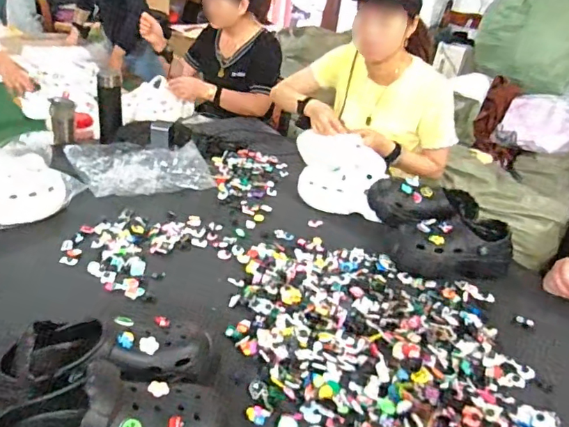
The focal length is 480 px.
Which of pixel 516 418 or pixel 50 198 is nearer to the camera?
pixel 516 418

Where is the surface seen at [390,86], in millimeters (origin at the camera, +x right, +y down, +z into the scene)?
(296, -355, 1360)

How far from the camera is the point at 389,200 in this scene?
40.40 inches

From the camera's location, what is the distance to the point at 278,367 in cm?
71.8

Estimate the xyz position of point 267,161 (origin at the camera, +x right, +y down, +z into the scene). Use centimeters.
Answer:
(-5.0, -14.8, 136.7)

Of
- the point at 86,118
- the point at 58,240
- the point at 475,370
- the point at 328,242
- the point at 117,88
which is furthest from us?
the point at 86,118

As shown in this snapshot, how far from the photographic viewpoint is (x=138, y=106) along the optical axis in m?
1.789

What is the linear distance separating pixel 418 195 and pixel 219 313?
49.2 cm

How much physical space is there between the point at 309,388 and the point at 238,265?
0.315 meters

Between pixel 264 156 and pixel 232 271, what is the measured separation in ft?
1.778

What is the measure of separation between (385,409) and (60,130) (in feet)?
3.693

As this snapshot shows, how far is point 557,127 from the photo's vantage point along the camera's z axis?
98.68 inches

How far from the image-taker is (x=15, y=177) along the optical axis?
0.944m

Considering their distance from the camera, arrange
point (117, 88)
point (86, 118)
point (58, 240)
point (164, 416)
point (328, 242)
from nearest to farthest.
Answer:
point (164, 416) < point (58, 240) < point (328, 242) < point (117, 88) < point (86, 118)

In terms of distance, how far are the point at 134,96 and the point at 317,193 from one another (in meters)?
1.031

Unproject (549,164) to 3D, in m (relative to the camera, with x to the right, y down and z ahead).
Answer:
(1.343, -0.252, 2.506)

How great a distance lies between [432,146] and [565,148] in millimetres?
1541

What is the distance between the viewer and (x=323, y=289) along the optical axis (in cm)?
85.4

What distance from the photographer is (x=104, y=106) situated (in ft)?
4.172

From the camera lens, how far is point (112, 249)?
91.7 centimetres

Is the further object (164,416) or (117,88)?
(117,88)

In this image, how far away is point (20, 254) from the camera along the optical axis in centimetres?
88.6

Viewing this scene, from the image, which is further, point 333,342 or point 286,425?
point 333,342
